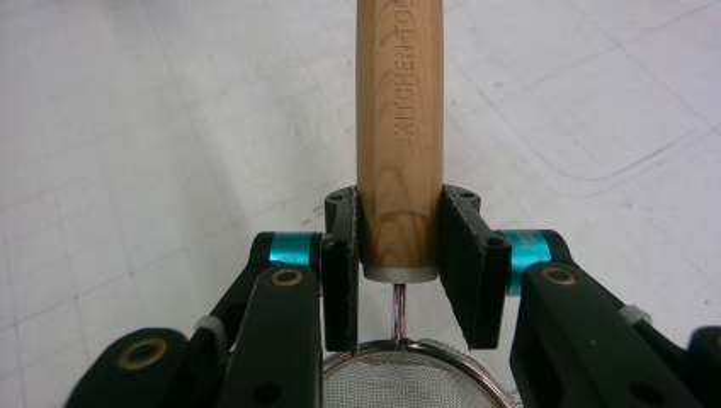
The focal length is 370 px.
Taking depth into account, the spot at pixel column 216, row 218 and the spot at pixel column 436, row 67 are 0.125 meters apart.
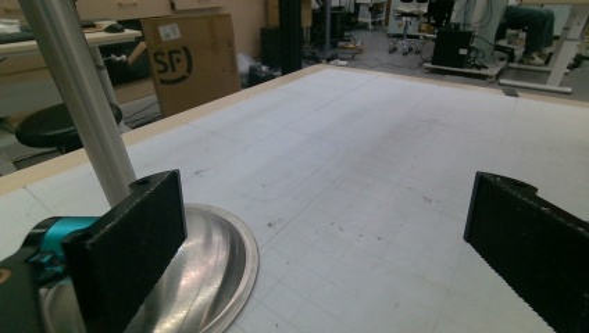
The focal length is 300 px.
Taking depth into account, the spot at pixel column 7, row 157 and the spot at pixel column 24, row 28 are 0.642 meters apart.
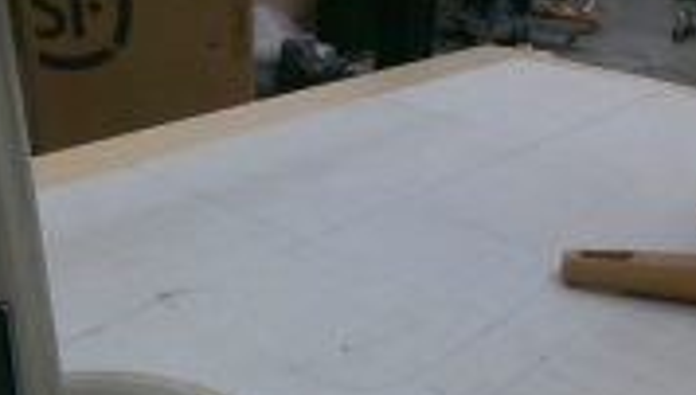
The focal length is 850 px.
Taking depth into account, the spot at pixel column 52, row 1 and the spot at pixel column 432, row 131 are 1.481 meters apart.
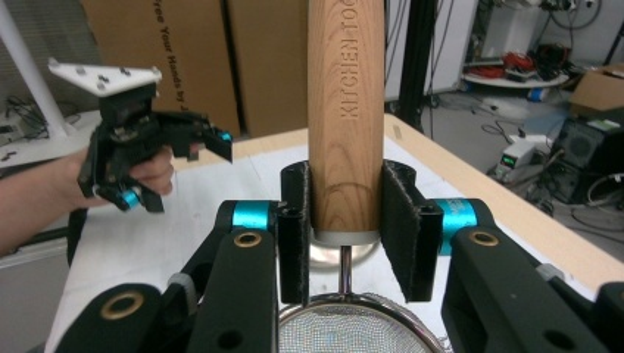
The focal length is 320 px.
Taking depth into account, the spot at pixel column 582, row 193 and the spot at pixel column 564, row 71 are 1.695 meters apart.
